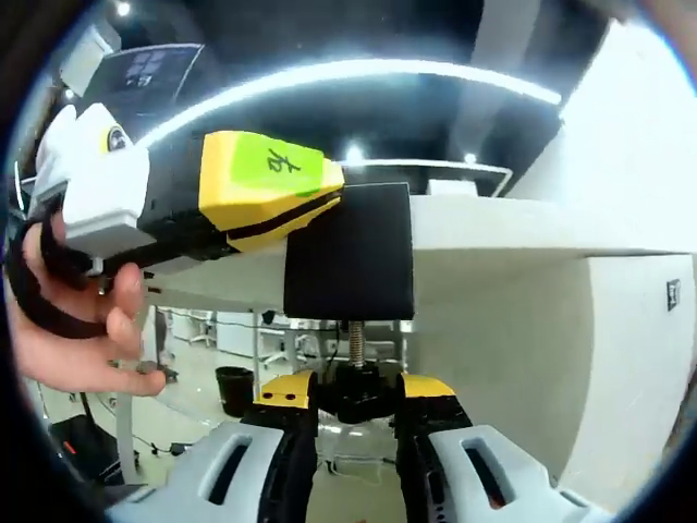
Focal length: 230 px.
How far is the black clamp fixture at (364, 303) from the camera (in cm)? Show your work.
True size ≈ 4.8 cm
Endpoints: (284, 303), (413, 303)
Size in the image = 413 − 284 = 129 px
Depth = focal length × true size / size in the image = 230 × 4.8 / 129 = 8.6 cm
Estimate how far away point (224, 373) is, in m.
1.052
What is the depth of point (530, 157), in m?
2.289
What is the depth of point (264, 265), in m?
0.111
